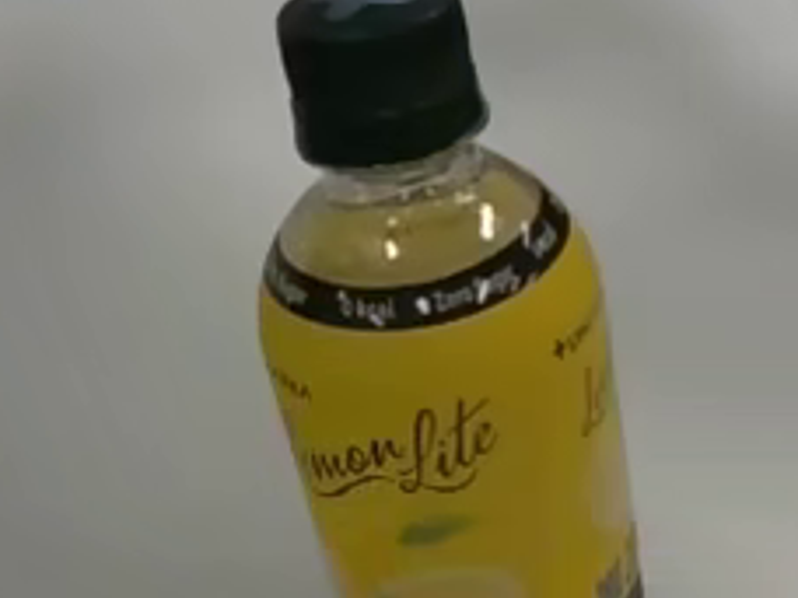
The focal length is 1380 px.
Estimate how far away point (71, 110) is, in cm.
72.0
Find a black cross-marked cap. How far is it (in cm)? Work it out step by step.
Location: (362, 68)
Opposite edges: (292, 85), (470, 49)
Span in pixels = √((470 - 292)² + (85 - 49)²) = 182 px
Real span ≈ 2.9 cm
Distance = focal length × real span / span in pixels = 1380 × 2.9 / 182 = 22.0 cm
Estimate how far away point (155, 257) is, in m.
0.59
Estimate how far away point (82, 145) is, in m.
0.68
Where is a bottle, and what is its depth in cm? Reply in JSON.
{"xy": [435, 358], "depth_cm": 22.6}
